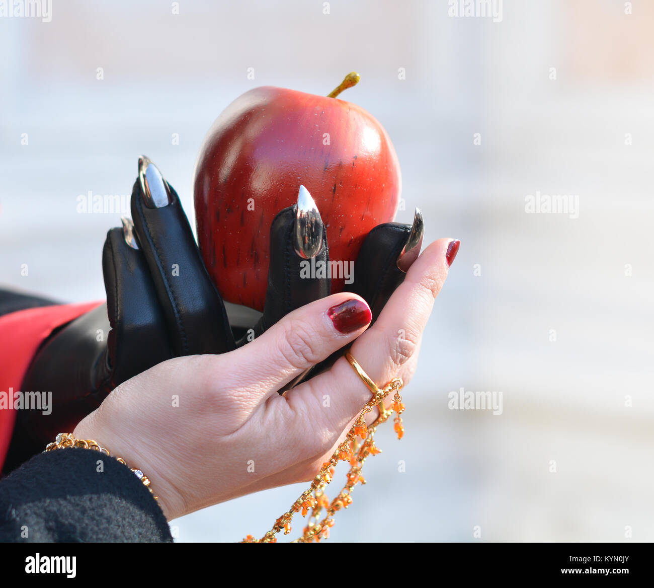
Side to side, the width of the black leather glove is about 8.6 cm.
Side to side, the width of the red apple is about 8.7 cm.
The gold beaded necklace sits 38.8 cm from the camera.
